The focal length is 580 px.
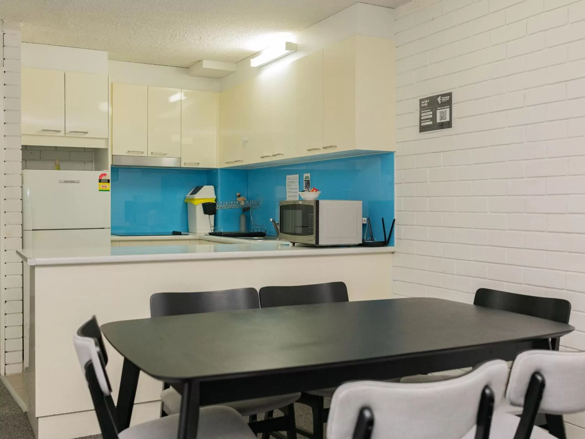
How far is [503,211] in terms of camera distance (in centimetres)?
335

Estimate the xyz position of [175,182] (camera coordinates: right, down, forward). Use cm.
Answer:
(-128, -40, 639)

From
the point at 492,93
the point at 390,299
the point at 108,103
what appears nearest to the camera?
the point at 390,299

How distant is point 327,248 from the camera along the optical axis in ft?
12.9

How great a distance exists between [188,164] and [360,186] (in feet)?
7.15

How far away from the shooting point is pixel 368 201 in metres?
4.42

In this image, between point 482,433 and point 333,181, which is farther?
point 333,181

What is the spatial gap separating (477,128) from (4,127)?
3449 mm

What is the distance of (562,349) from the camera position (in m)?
3.05

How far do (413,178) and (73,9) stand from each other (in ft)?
9.02

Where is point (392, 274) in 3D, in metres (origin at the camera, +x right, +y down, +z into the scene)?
(0.72, 0.39, 4.20)

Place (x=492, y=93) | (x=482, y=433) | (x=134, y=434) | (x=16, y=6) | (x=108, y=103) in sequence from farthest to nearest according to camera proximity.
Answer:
(x=108, y=103)
(x=16, y=6)
(x=492, y=93)
(x=134, y=434)
(x=482, y=433)

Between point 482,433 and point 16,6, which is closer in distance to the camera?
point 482,433

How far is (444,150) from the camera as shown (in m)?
3.77

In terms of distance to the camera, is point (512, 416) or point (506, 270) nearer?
point (512, 416)

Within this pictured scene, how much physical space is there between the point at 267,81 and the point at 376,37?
4.22ft

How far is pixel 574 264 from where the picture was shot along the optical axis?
2.95m

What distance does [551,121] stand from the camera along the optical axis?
3066 mm

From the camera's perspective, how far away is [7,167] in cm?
451

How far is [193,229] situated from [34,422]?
3247 millimetres

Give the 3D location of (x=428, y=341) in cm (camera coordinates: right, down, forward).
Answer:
(46, 41, 197)

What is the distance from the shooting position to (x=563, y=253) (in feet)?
9.87

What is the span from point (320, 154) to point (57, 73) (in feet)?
8.28
